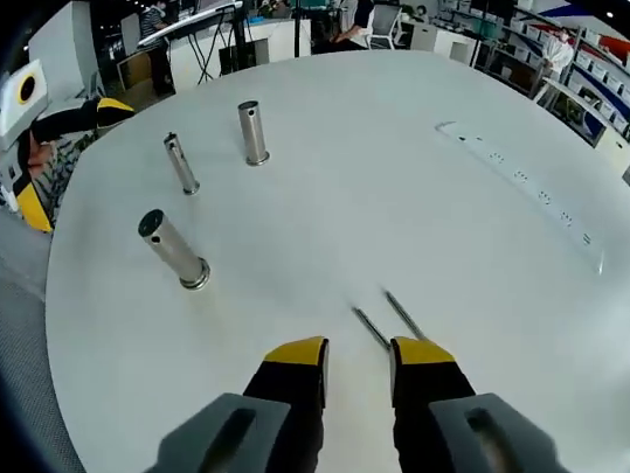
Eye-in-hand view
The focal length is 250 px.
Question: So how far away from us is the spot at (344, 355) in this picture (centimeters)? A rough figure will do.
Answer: about 14 centimeters

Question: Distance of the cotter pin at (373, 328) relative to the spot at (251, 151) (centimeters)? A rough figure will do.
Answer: about 19 centimeters

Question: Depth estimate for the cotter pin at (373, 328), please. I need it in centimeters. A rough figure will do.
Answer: about 14 centimeters

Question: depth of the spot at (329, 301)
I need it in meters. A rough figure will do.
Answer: about 0.16 meters

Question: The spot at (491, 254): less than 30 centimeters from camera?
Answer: yes

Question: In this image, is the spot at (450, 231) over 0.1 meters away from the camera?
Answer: yes

